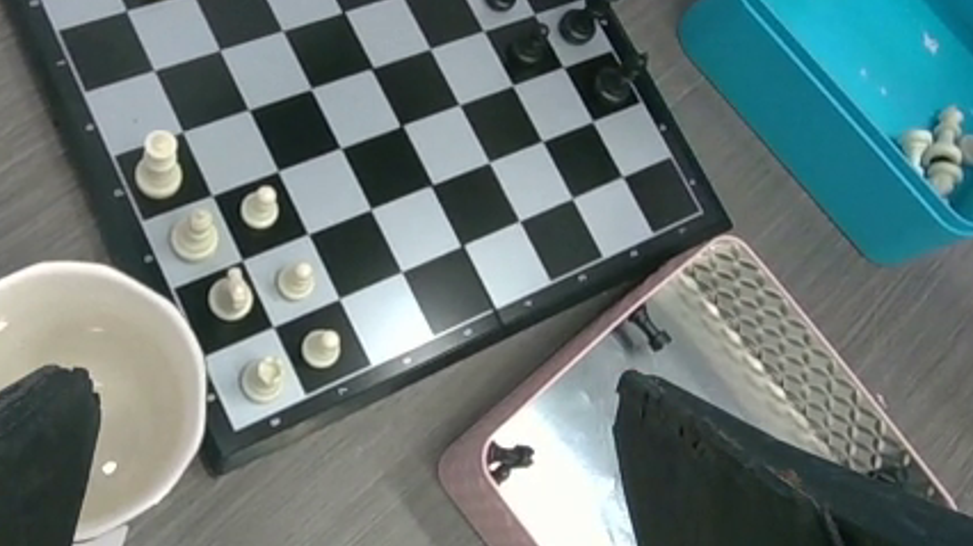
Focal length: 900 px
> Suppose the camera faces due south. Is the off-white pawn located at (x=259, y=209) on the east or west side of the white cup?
west
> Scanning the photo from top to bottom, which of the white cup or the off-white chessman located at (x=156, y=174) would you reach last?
the white cup
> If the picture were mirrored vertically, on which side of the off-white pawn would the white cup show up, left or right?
left
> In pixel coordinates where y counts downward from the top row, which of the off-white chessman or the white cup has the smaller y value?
the off-white chessman
